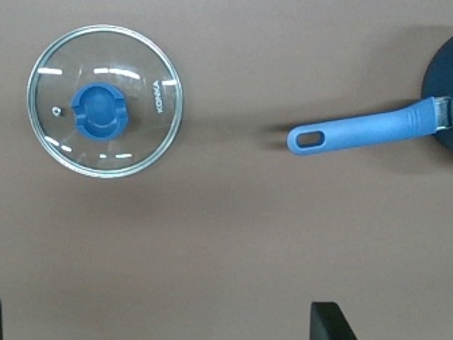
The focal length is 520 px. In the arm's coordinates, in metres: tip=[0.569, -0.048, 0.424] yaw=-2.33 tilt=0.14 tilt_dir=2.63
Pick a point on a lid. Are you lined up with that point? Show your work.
Lid: at (104, 119)
Going straight down, the gripper lands at: (168, 84)
Error right in the image ≈ -0.067 m
Error up in the image ≈ -0.025 m
Image right, in the arm's axes = (cos(yaw), sin(yaw)) = (cos(-2.33), sin(-2.33)) = (-0.688, -0.725)
Image up, in the arm's axes = (-sin(yaw), cos(yaw)) = (0.725, -0.688)
Move = error right × image right + error up × image up = -0.067 × (-0.688, -0.725) + (-0.025) × (0.725, -0.688) = (0.028, 0.066) m
Target = tip + move = (0.569, -0.048) + (0.028, 0.066) = (0.597, 0.018) m
Length of the move = √(0.028² + 0.066²) = 0.072 m
Lined up (within 0.02 m)? 0.072 ≥ 0.02, so no
